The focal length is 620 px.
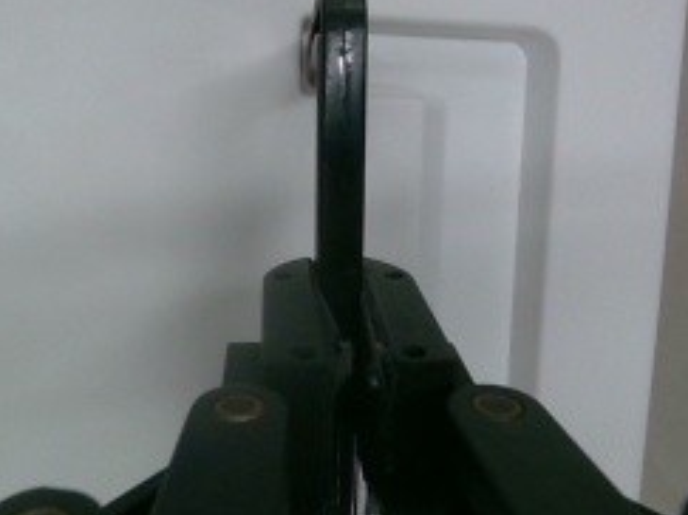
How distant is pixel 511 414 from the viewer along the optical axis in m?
0.075

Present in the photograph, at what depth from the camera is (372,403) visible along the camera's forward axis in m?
0.086

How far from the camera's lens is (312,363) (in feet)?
0.256

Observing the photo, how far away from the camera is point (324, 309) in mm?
94

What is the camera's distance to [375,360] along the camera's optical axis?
0.283 feet

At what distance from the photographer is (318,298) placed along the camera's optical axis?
0.097 metres

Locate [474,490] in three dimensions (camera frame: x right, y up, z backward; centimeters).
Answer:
(1.4, -2.5, -6.7)

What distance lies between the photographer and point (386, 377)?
8.2cm

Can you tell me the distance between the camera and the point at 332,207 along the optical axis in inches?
3.73

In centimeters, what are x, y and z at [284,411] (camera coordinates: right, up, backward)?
(-0.7, -1.8, -7.1)

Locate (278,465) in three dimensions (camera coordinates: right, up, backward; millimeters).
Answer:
(-7, -21, -62)

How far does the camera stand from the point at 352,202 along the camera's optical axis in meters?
0.095
